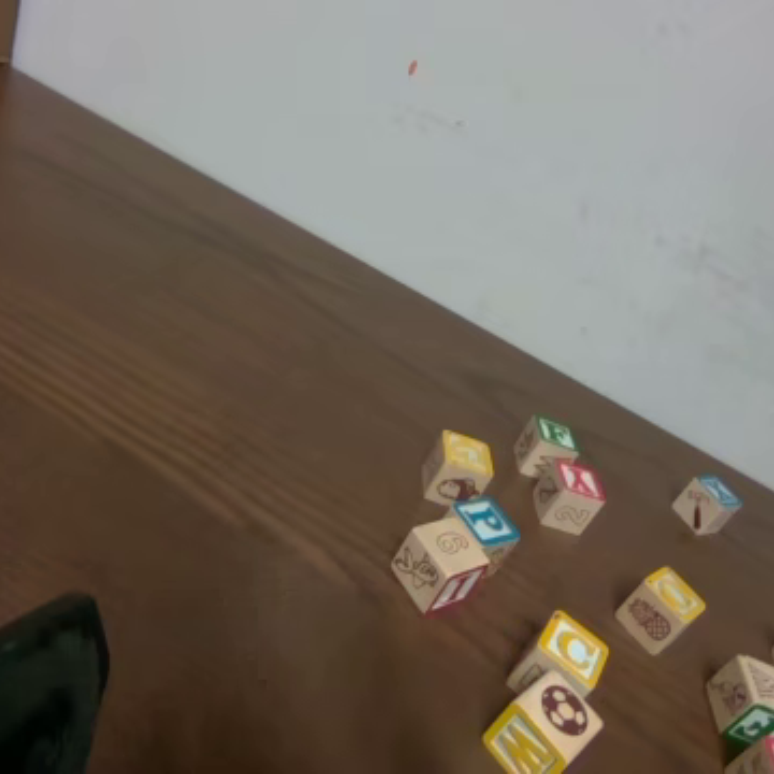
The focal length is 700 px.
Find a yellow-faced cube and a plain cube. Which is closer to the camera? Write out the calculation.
Yellow-faced cube: at (456, 474), depth ≈ 39.0 cm
Plain cube: at (441, 560), depth ≈ 31.9 cm
Comparison: 31.9 < 39.0
Closer: plain cube
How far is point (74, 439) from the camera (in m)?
0.320
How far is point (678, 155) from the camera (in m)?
0.541
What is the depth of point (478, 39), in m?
0.542
